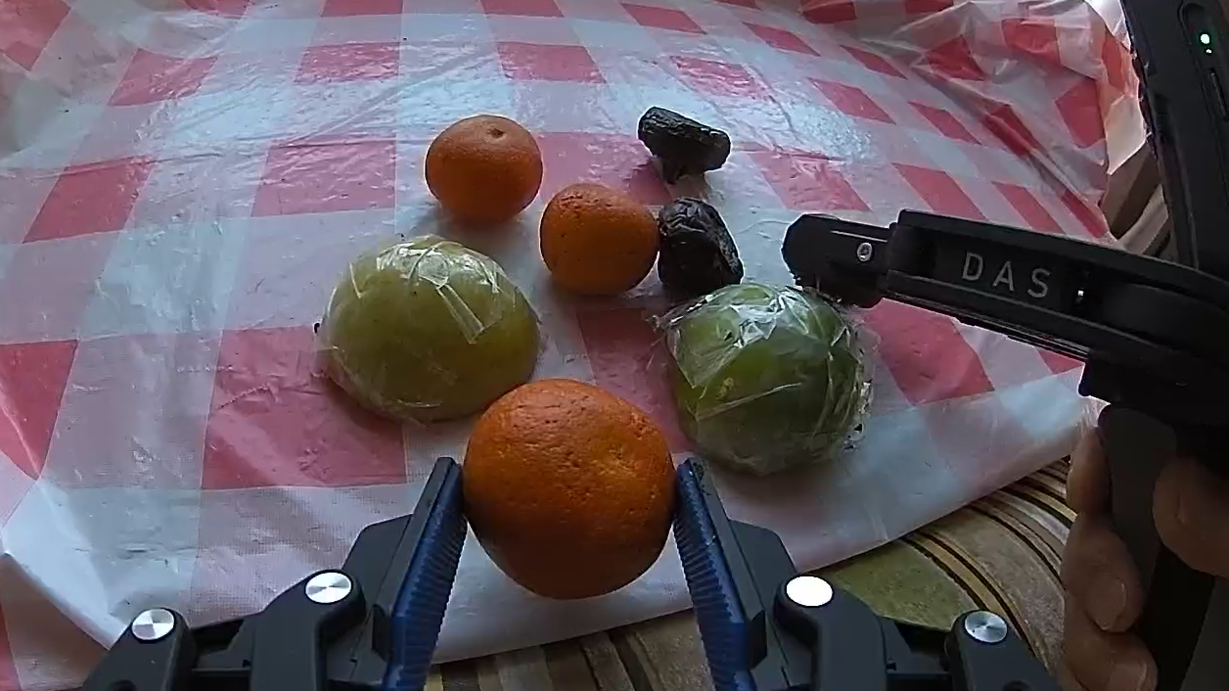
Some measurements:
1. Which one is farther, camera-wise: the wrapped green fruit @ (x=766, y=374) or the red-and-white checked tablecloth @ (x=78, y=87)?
The red-and-white checked tablecloth.
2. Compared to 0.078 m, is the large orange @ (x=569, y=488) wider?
Nope.
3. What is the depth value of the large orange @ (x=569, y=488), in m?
0.102 m.
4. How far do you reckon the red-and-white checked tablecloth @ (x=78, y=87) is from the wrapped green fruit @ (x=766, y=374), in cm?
36.4 cm.
